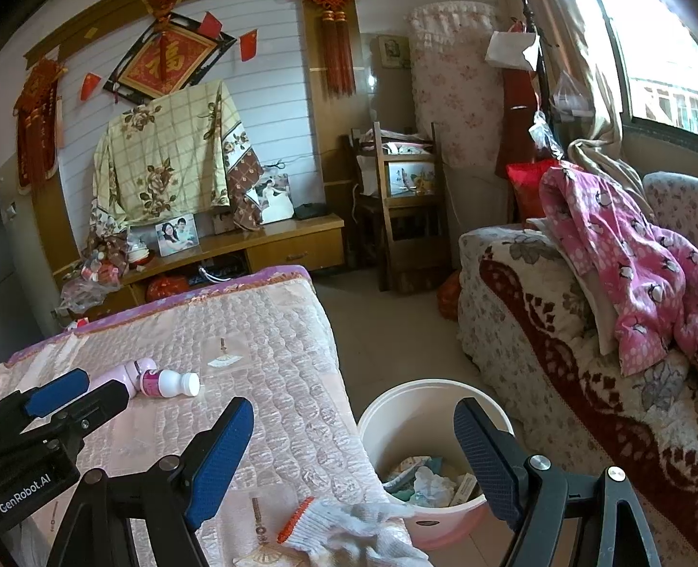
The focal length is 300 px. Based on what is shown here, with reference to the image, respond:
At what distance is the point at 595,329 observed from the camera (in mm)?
508

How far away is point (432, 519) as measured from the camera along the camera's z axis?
0.321 m

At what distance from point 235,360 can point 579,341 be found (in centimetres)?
72.2

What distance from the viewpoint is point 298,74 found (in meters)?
1.489

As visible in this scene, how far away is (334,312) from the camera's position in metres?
1.508

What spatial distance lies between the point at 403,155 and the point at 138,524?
1.611 meters

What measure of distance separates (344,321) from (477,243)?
2.556 ft

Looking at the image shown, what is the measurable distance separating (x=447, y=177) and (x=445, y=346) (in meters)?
0.926

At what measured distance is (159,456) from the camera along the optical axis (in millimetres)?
309

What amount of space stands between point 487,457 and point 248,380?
1.467 feet

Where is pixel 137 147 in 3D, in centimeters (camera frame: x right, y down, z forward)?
(-118.8, -82.8, 124.4)

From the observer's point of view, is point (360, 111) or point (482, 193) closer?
point (482, 193)

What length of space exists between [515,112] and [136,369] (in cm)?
165.7

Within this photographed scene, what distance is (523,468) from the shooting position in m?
0.063

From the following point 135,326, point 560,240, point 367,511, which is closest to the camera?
point 367,511

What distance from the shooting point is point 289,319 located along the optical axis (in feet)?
2.036

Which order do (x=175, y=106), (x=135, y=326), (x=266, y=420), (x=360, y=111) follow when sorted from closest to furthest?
(x=266, y=420) → (x=135, y=326) → (x=175, y=106) → (x=360, y=111)

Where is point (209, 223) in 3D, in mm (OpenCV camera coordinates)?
(-850, -391, 1662)

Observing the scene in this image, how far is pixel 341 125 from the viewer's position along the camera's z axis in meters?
1.669

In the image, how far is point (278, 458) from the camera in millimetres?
312

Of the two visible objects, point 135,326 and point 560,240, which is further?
point 135,326

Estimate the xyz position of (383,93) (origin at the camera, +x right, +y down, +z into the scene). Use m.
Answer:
(0.223, -1.259, 1.654)

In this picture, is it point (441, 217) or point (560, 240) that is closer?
point (560, 240)
